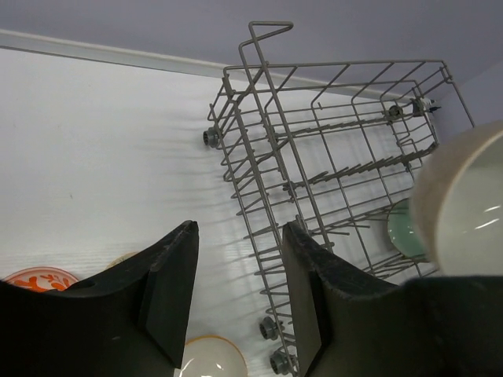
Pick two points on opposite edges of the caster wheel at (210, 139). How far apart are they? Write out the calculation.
Real size ≈ 3.3 cm
Edges: (210, 127), (210, 147)
Size in pixels = 147 − 127 = 20 px
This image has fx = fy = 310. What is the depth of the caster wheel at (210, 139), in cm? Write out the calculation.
Depth = focal length × real size ÷ size in pixels = 310 × 3.3 ÷ 20 = 51.1 cm
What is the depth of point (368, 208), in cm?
62.0
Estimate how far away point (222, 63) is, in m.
0.603
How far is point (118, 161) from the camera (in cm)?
48.3
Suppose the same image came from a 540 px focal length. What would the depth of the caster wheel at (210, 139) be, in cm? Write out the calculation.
Depth = focal length × real size ÷ size in pixels = 540 × 3.3 ÷ 20 = 89.1 cm
